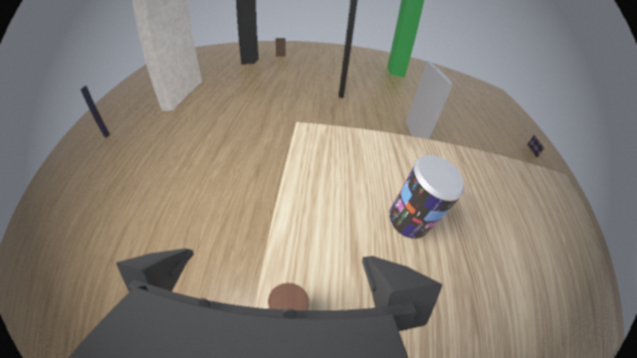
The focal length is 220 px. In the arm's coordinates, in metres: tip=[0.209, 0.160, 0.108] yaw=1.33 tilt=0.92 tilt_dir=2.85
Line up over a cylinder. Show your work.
Cylinder: at (288, 297)
Going straight down, the gripper lands at: (284, 290)
Offset right in the image: about 0.004 m
Offset up in the image: about -0.008 m
Image right, in the arm's axes = (cos(yaw), sin(yaw)) = (cos(1.33), sin(1.33)) = (0.238, 0.971)
Image up, in the arm's axes = (-sin(yaw), cos(yaw)) = (-0.971, 0.238)
Move = offset right * image right + offset up * image up = 0.004 * (0.238, 0.971) + (-0.008) * (-0.971, 0.238) = (0.009, 0.002) m
Goal = tip + move = (0.209, 0.160) + (0.009, 0.002) = (0.218, 0.162) m
Length of the move = sqrt(0.009^2 + 0.002^2) = 0.009 m
Lined up before the move (within 0.02 m)? 0.009 < 0.02, so yes
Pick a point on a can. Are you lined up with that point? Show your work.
Can: at (425, 196)
Going straight down, the gripper lands at: (284, 290)
Offset right in the image: about 0.156 m
Offset up in the image: about 0.092 m
Image right, in the arm's axes = (cos(yaw), sin(yaw)) = (cos(1.33), sin(1.33)) = (0.238, 0.971)
Image up, in the arm's axes = (-sin(yaw), cos(yaw)) = (-0.971, 0.238)
Move = offset right * image right + offset up * image up = 0.156 * (0.238, 0.971) + 0.092 * (-0.971, 0.238) = (-0.052, 0.173) m
Goal = tip + move = (0.209, 0.160) + (-0.052, 0.173) = (0.157, 0.333) m
Length of the move = sqrt((-0.052)^2 + 0.173^2) = 0.181 m
Lined up (within 0.02 m)? 0.181 >= 0.02, so no
